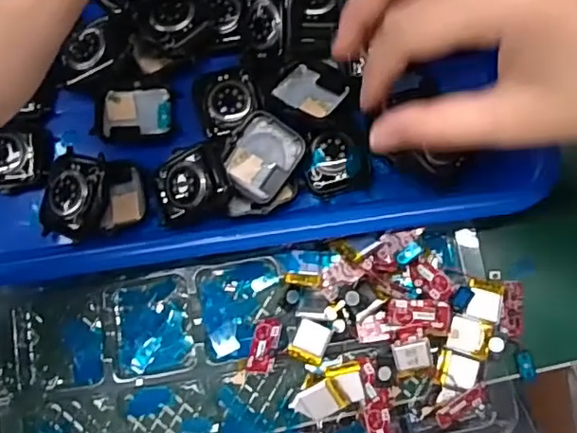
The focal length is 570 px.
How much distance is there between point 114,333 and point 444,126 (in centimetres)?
20.6

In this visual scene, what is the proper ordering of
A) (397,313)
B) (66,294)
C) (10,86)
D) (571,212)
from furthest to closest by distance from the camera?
(571,212), (66,294), (397,313), (10,86)

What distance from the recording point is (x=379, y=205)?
309mm

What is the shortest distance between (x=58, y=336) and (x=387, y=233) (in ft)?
0.620

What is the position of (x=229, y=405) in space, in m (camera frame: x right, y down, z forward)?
(-0.031, 0.101, 0.305)

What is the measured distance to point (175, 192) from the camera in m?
0.298

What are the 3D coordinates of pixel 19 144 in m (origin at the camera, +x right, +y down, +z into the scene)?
(-0.145, -0.039, 0.308)

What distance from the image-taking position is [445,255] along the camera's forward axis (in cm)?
31.3

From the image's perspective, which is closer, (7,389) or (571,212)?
(7,389)

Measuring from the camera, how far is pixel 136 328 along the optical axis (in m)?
0.314

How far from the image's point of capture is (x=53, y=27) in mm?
172

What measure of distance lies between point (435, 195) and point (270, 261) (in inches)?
3.75

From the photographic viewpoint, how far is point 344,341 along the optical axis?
11.80 inches

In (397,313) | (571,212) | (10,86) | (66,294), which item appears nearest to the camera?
(10,86)

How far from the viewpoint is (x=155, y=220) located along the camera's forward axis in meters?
0.304

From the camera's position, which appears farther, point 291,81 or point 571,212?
point 571,212

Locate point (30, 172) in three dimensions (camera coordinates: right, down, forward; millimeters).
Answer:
(-138, -23, 306)

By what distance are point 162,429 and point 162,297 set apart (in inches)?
2.75

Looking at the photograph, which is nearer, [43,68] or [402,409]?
[43,68]

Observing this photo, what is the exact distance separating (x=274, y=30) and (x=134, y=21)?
0.080m

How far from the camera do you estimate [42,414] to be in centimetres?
30.7

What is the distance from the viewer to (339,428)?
304 millimetres

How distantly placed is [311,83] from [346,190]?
0.061 m
